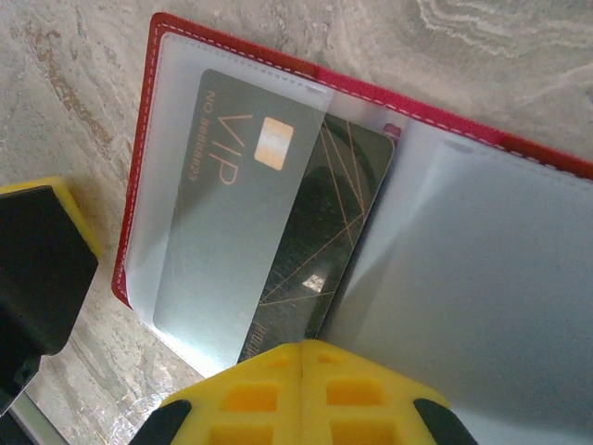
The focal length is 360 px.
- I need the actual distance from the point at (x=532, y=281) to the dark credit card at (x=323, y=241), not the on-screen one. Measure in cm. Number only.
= 4.6
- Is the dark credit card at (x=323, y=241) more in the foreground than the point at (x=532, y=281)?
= No.
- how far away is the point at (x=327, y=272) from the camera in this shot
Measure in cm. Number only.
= 9.3
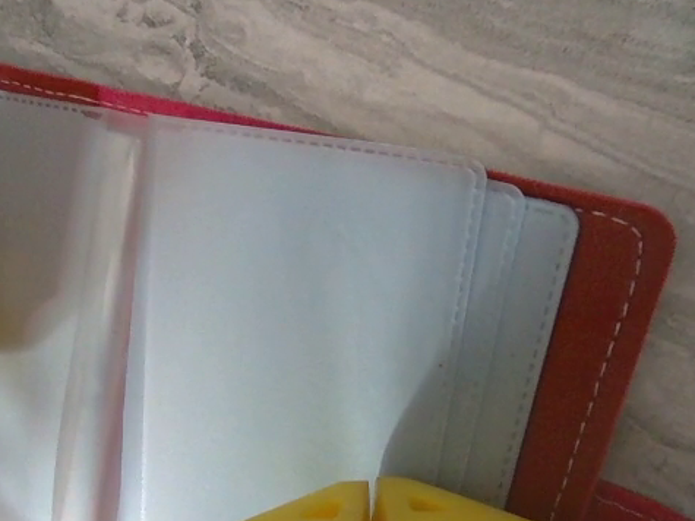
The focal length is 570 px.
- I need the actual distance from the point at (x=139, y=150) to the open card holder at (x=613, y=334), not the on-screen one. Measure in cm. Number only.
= 8.5
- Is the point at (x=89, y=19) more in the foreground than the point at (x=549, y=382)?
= No.
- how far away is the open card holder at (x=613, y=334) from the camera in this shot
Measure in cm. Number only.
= 7.7
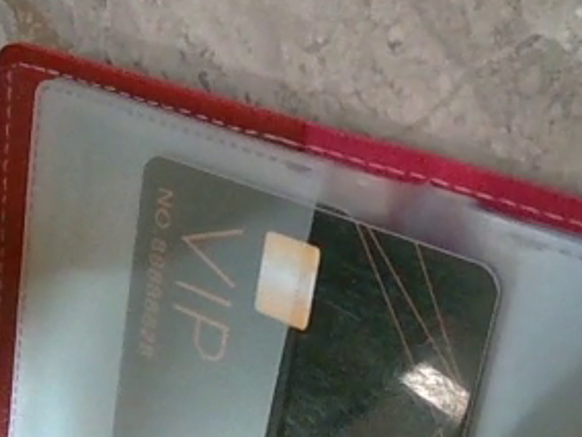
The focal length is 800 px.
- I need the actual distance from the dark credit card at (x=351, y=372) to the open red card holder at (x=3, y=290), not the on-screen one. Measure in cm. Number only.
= 7.3
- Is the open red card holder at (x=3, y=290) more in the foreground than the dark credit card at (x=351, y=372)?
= No.
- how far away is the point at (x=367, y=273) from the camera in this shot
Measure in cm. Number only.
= 10.3
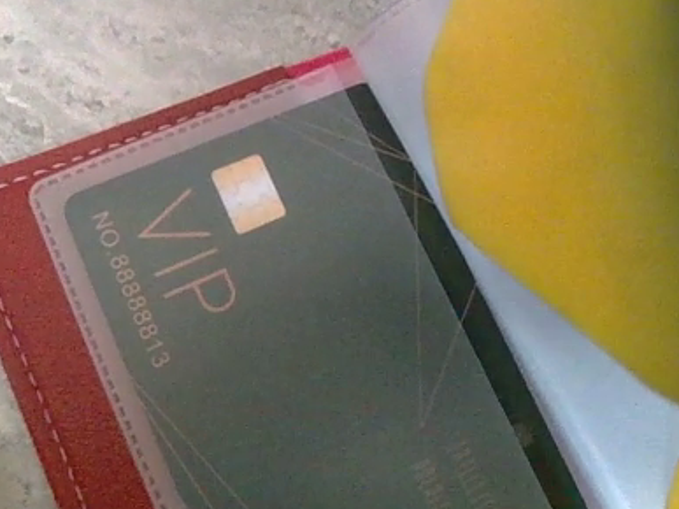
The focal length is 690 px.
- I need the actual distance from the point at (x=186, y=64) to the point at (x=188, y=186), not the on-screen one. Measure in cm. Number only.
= 2.2
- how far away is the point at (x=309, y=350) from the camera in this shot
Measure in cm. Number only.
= 11.1
